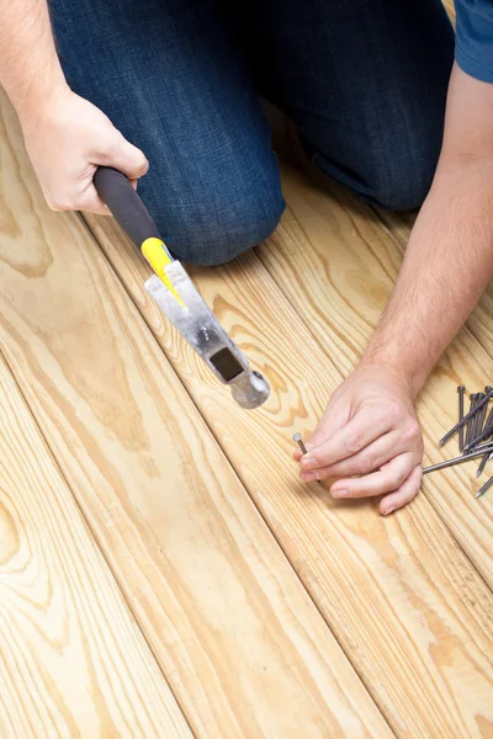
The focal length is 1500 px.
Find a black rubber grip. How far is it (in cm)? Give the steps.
Position in the image: (125, 205)
Edges: (99, 168), (148, 238)
Apparent size = √((148 - 99)² + (238 - 168)²) = 85 px
Physical size ≈ 7.1 cm
Depth = focal length · physical size / apparent size = 1500 · 7.1 / 85 = 125.3 cm
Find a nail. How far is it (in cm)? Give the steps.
Position in the image: (461, 415)
Edges: (460, 451), (461, 386)
Apparent size = √((461 - 460)² + (451 - 386)²) = 65 px
Physical size ≈ 6.2 cm
Depth = focal length · physical size / apparent size = 1500 · 6.2 / 65 = 143.1 cm
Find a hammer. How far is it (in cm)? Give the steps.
Position in the image: (180, 292)
Edges: (99, 169), (254, 405)
Apparent size = √((254 - 99)² + (405 - 169)²) = 282 px
Physical size ≈ 22.1 cm
Depth = focal length · physical size / apparent size = 1500 · 22.1 / 282 = 117.6 cm
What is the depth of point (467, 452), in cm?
140.0
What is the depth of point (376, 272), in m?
1.572
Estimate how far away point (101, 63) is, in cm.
151.3
